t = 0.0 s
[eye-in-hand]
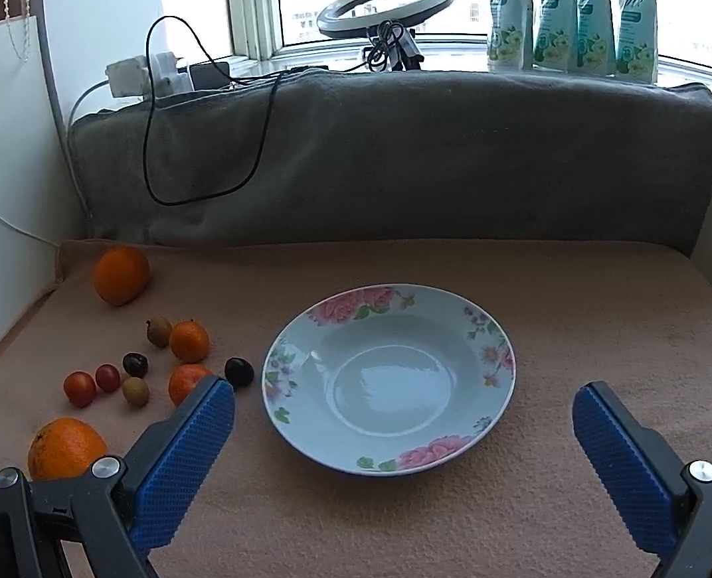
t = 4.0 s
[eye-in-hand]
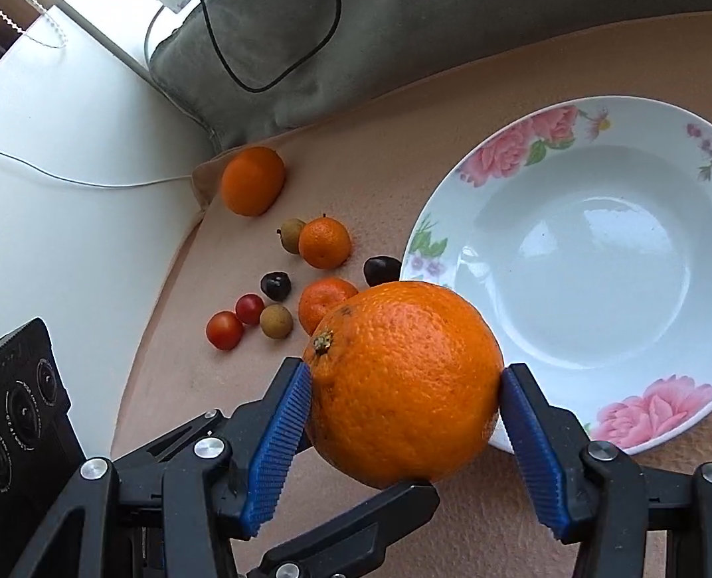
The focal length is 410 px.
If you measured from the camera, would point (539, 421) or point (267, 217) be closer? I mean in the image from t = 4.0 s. Between point (539, 421) and point (267, 217), the one more in the foreground is point (539, 421).
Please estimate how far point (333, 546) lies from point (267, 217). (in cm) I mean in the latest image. The estimated distance from point (267, 217) to point (333, 546) is 36 cm.
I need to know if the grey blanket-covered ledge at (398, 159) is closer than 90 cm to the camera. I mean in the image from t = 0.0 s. yes
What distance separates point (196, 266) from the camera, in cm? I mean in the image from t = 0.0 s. Point (196, 266) has a depth from the camera of 47 cm.
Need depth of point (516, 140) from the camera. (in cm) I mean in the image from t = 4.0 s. The camera's distance to point (516, 140) comes out to 20 cm.
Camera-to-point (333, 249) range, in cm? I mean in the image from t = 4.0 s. In camera coordinates, point (333, 249) has a depth of 28 cm.
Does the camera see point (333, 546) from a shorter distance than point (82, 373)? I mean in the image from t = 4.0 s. yes
